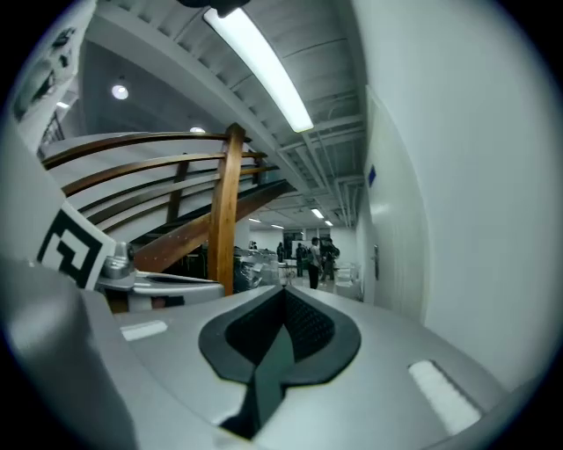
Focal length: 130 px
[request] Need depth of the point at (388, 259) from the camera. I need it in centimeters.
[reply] 79.4 cm
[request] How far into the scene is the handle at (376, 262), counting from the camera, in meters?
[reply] 1.073 m
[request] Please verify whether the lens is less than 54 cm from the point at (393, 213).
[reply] Nope
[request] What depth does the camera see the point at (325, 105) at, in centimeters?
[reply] 104.2 cm
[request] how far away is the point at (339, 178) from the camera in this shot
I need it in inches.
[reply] 77.0 in
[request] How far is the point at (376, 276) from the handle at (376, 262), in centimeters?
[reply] 15.4 cm
